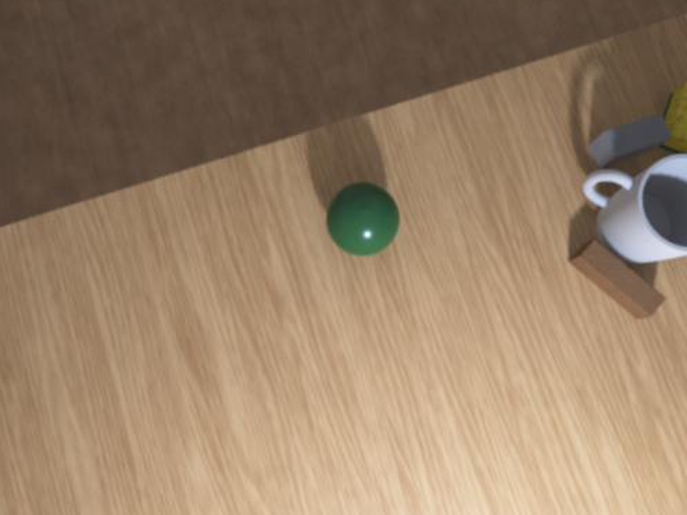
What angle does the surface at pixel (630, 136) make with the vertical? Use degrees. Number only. 90
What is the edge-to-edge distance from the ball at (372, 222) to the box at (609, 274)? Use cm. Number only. 16.6
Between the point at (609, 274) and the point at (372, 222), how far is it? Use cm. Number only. 22.2
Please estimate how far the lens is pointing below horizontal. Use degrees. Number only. 80
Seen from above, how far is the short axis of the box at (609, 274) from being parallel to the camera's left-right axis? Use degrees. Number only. 44
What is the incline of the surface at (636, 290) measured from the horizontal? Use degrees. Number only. 0
